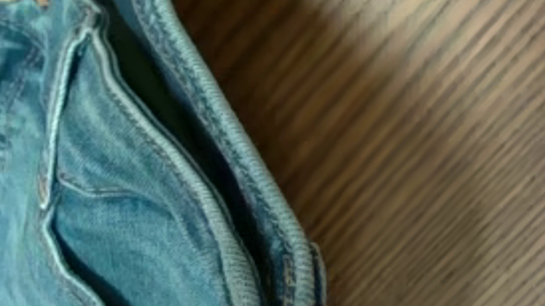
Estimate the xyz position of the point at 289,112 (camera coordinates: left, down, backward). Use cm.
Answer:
(-0.6, -1.4, -21.6)

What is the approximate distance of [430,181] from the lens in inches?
8.15

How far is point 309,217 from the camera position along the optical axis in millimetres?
222

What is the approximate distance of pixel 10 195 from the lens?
0.23 metres

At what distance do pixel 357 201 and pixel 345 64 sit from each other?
46 mm

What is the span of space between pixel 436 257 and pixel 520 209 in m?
0.03

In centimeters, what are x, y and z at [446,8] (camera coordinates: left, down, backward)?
(-5.3, -4.4, -19.5)

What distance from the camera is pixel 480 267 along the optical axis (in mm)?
208

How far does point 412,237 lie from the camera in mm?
213

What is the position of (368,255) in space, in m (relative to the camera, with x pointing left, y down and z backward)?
(-0.032, 0.034, -0.218)

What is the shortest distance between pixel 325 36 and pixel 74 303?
0.13 meters

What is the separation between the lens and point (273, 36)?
0.695 ft

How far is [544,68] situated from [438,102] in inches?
1.27

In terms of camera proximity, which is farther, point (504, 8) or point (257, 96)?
point (257, 96)

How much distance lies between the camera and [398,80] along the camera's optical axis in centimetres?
20.3

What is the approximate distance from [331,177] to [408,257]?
0.04 metres

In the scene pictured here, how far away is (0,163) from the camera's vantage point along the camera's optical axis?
0.23 m

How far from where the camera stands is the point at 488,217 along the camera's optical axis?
20.4 centimetres
